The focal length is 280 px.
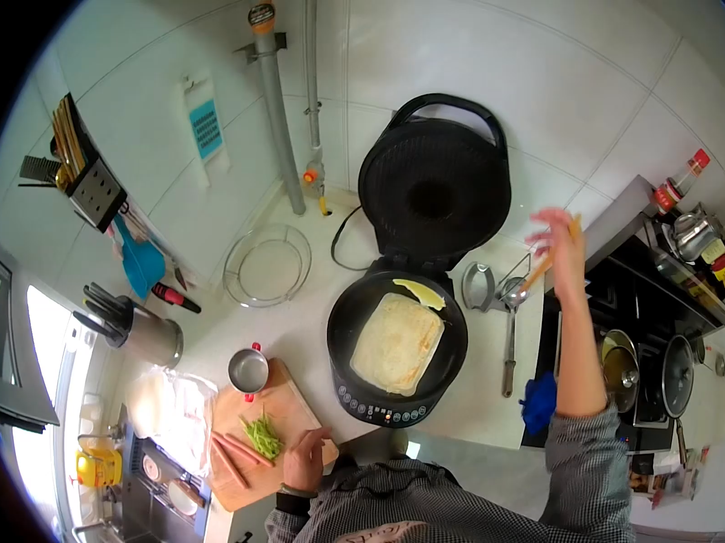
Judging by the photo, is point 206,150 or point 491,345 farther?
point 491,345

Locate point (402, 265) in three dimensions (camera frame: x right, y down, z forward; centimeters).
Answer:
(10.4, -1.7, 72.9)

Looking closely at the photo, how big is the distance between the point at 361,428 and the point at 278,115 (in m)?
0.78

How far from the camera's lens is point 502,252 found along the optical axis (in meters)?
0.78

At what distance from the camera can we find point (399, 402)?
57.4 cm

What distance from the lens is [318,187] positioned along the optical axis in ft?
2.51

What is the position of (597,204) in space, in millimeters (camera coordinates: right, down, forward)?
(553, -175, 477)

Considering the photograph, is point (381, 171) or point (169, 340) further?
point (169, 340)

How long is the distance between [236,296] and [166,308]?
263 mm

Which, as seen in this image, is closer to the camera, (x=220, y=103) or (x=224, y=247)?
(x=220, y=103)

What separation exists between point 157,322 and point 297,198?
1.967 ft

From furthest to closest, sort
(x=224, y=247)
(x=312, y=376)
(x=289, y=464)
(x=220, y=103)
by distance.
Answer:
(x=224, y=247) → (x=312, y=376) → (x=220, y=103) → (x=289, y=464)

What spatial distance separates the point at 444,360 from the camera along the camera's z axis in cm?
62.5

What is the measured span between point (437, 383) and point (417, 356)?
8.0 centimetres

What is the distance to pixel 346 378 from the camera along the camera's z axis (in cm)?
60.6

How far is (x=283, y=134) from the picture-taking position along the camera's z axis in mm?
626

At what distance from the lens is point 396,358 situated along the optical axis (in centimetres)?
62.5

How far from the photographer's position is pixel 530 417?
575 millimetres

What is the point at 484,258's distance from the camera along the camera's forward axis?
0.80 m

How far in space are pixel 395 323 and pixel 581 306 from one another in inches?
17.38

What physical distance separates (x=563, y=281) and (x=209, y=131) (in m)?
0.72

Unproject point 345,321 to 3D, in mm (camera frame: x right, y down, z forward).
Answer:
(-43, 121, 667)

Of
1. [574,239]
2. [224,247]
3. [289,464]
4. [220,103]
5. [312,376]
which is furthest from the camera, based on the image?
[224,247]
